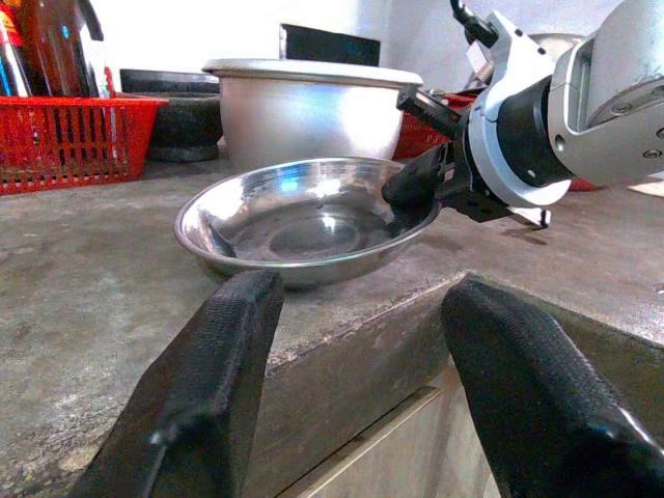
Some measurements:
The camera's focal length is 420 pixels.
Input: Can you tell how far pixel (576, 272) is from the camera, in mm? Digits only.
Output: 285
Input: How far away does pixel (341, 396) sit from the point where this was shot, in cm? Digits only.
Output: 21.8
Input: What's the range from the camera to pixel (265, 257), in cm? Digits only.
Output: 27.8
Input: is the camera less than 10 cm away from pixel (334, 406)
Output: No
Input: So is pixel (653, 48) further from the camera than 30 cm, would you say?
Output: No
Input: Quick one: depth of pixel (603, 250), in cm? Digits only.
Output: 33.3
